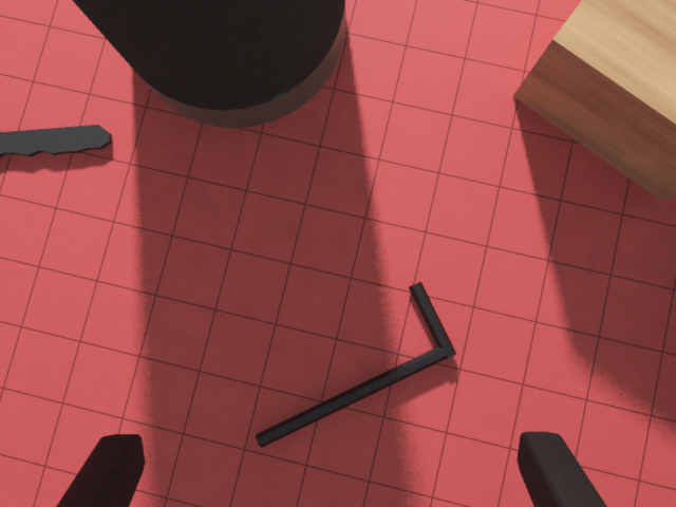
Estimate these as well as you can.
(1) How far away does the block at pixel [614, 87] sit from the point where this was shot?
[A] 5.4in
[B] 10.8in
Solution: [A]
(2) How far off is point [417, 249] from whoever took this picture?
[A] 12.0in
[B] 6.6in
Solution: [B]
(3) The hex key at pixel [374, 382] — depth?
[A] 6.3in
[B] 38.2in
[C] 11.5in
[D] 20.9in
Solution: [A]
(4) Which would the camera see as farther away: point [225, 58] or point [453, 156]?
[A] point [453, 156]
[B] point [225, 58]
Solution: [A]
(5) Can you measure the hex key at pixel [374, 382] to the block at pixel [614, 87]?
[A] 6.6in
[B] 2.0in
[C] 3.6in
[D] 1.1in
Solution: [C]
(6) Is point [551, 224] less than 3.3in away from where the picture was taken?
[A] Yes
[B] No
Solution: [B]
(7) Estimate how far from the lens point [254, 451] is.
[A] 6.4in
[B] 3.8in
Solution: [A]
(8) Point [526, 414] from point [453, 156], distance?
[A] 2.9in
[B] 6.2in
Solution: [A]
